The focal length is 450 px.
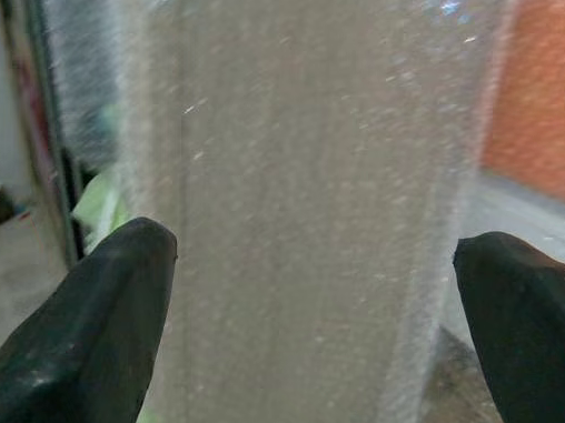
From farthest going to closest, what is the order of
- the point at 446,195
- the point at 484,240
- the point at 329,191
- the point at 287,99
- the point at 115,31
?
the point at 446,195 > the point at 329,191 > the point at 287,99 > the point at 115,31 > the point at 484,240

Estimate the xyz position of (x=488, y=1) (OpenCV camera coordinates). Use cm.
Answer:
(13.1, -13.3, 28.9)

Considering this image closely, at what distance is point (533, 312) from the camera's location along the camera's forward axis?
72mm

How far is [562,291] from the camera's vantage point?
2.75 inches

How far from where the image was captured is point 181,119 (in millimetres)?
226

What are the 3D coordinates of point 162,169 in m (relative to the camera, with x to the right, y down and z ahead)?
(-0.062, -0.022, 0.233)

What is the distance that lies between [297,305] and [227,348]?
0.057m

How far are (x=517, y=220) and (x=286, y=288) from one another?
187mm

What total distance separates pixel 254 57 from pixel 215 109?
3.3 cm

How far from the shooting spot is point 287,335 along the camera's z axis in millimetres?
330

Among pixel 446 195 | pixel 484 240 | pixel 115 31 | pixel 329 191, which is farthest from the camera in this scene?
pixel 446 195

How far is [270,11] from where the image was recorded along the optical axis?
0.222m

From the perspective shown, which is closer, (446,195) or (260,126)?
(260,126)

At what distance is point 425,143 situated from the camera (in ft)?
1.029

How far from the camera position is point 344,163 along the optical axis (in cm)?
28.6

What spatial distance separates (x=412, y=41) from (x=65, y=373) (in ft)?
0.885

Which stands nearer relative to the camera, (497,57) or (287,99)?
(287,99)

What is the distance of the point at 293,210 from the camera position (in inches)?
11.12

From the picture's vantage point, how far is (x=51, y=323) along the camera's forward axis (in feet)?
0.200

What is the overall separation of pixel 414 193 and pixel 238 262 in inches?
5.54

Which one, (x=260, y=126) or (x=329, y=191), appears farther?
(x=329, y=191)

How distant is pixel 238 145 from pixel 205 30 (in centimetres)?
6.1

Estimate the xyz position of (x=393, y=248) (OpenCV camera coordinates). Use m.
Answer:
(0.084, 0.028, 0.343)
